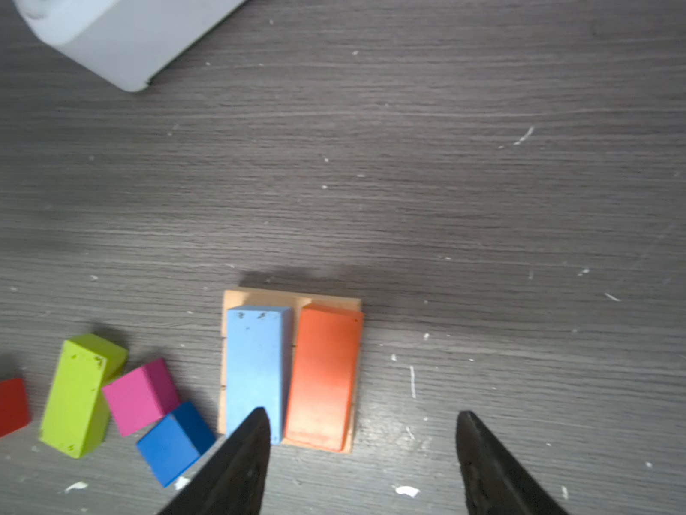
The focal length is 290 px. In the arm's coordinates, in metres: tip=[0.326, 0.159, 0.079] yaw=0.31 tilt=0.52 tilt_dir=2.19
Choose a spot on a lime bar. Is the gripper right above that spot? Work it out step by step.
Lime bar: at (90, 363)
Where the gripper would land: (384, 358)
Offset right in the picture ≈ -0.175 m
Offset up in the picture ≈ -0.005 m
Picture right, in the arm's axes = (cos(yaw), sin(yaw)) = (cos(0.31), sin(0.31)) = (0.952, 0.305)
Picture up, in the arm's axes = (-sin(yaw), cos(yaw)) = (-0.305, 0.952)
Move = offset right · picture right + offset up · picture up = -0.175 · (0.952, 0.305) + (-0.005) · (-0.305, 0.952) = (-0.165, -0.058) m
Goal = tip + move = (0.326, 0.159) + (-0.165, -0.058) = (0.161, 0.101) m
Length of the move = √((-0.165)² + (-0.058)²) = 0.175 m
Lined up (within 0.02 m)? 0.175 ≥ 0.02, so no
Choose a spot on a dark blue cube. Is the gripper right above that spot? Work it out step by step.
Dark blue cube: at (179, 440)
Where the gripper would land: (384, 358)
Offset right in the picture ≈ -0.116 m
Offset up in the picture ≈ -0.045 m
Picture right, in the arm's axes = (cos(yaw), sin(yaw)) = (cos(0.31), sin(0.31)) = (0.952, 0.305)
Picture up, in the arm's axes = (-sin(yaw), cos(yaw)) = (-0.305, 0.952)
Move = offset right · picture right + offset up · picture up = -0.116 · (0.952, 0.305) + (-0.045) · (-0.305, 0.952) = (-0.097, -0.078) m
Goal = tip + move = (0.326, 0.159) + (-0.097, -0.078) = (0.229, 0.081) m
Length of the move = √((-0.097)² + (-0.078)²) = 0.124 m
Lined up (within 0.02 m)? 0.124 ≥ 0.02, so no
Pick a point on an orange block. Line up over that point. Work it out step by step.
Orange block: at (327, 344)
Where the gripper would land: (384, 358)
Offset right in the picture ≈ -0.023 m
Offset up in the picture ≈ 0.014 m
Picture right, in the arm's axes = (cos(yaw), sin(yaw)) = (cos(0.31), sin(0.31)) = (0.952, 0.305)
Picture up, in the arm's axes = (-sin(yaw), cos(yaw)) = (-0.305, 0.952)
Move = offset right · picture right + offset up · picture up = -0.023 · (0.952, 0.305) + 0.014 · (-0.305, 0.952) = (-0.026, 0.006) m
Goal = tip + move = (0.326, 0.159) + (-0.026, 0.006) = (0.300, 0.165) m
Length of the move = √((-0.026)² + 0.006²) = 0.027 m
Lined up to begin with (within 0.02 m)? 0.027 ≥ 0.02, so no
